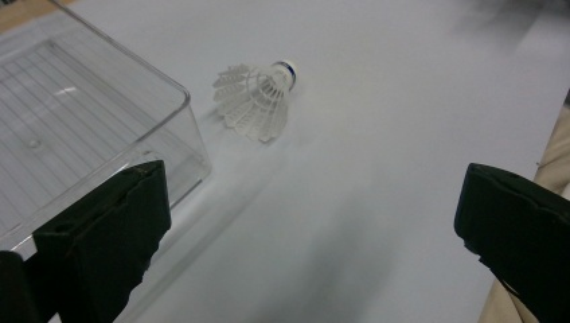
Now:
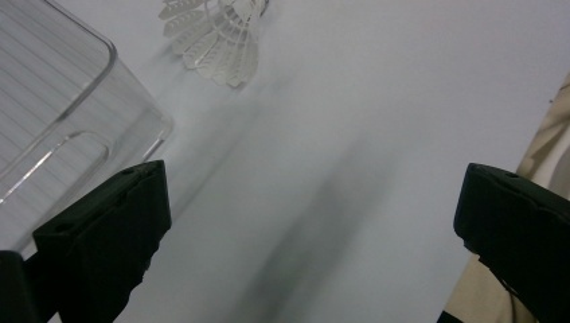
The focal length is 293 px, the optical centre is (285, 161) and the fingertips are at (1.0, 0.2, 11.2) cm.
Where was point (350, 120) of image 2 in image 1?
[362, 170]
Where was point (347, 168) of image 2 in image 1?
[360, 209]
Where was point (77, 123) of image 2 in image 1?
[150, 145]
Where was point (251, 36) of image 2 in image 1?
[280, 104]
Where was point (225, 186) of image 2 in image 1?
[251, 221]
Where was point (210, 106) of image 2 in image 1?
[243, 156]
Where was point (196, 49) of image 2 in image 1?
[236, 112]
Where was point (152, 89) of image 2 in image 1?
[203, 135]
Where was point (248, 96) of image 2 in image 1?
[275, 149]
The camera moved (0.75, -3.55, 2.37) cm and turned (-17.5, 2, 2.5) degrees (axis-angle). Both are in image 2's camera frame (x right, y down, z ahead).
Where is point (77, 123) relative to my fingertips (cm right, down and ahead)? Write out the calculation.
Match in image 1: (150, 145)
Lens distortion: small
Corrected for the turn = (150, 145) rotated by (17.5, -2, -2.5) degrees = (125, 56)
Shift in y = 56 - 123 = -67 px
Pixels from centre = 56 - 161 = -105 px
Depth = (focal length · move down - pixels from centre · move ahead) / shift = (293 · (-3.55) - (-105) · 2.37) / (-67) = (-1040.15 - (-248.85)) / (-67) = -791.3 / (-67) = 11.8 cm
Right of the camera = (x - centre x) · depth / focal length = (77 - 285) · 11.8 / 293 = -8.4 cm
Down from the camera = (y - centre y) · depth / focal length = (123 - 161) · 11.8 / 293 = -1.5 cm
From the fingertips = (right, down, depth) - fingertips = (-8.4, -1.5, 11.8) - (1.0, 0.2, 11.2) = (-9.4, -1.7, 0.6) cm
Would the fingertips close on that exact spot? no
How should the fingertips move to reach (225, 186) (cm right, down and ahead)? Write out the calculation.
Match in image 1: (251, 221)
Lens distortion: small
Corrected for the turn = (251, 221) rotated by (17.5, -2, -2.5) degrees = (242, 132)
Shift in y = 132 - 186 = -54 px
Pixels from centre = 132 - 161 = -29 px
Depth = (focal length · move down - pixels from centre · move ahead) / shift = (293 · (-3.55) - (-29) · 2.37) / (-54) = (-1040.15 - (-68.73)) / (-54) = -971.42 / (-54) = 18.0 cm
Right of the camera = (x - centre x) · depth / focal length = (225 - 285) · 18.0 / 293 = -3.7 cm
Down from the camera = (y - centre y) · depth / focal length = (186 - 161) · 18.0 / 293 = 1.5 cm
From the fingertips = (right, down, depth) - fingertips = (-3.7, 1.5, 18.0) - (1.0, 0.2, 11.2) = (-4.7, 1.3, 6.8) cm
Would the fingertips close on that exact spot? no
